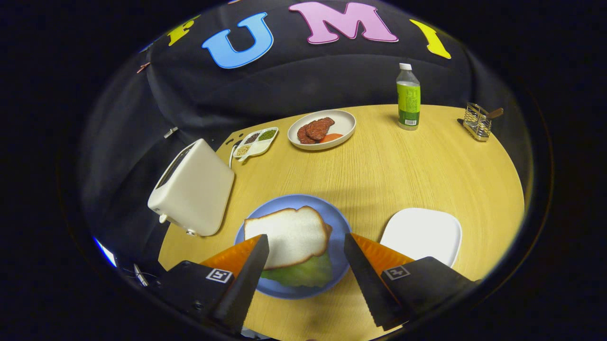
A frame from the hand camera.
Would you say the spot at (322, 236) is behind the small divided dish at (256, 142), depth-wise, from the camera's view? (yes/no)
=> No.
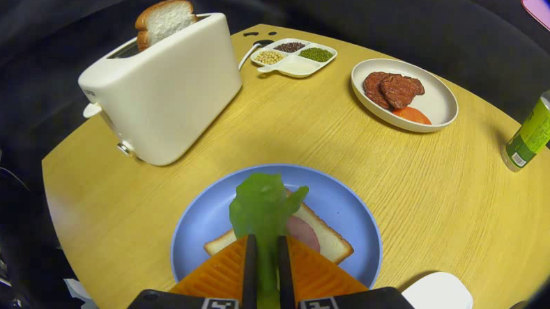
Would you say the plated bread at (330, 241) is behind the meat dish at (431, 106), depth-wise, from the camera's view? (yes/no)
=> No.
